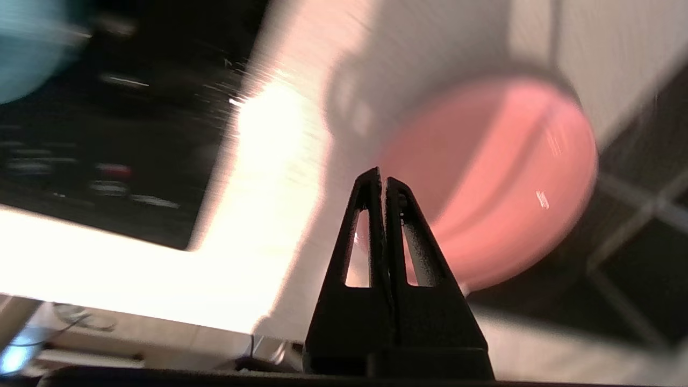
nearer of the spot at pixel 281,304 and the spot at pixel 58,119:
The spot at pixel 58,119.
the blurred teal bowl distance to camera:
20.0 cm.
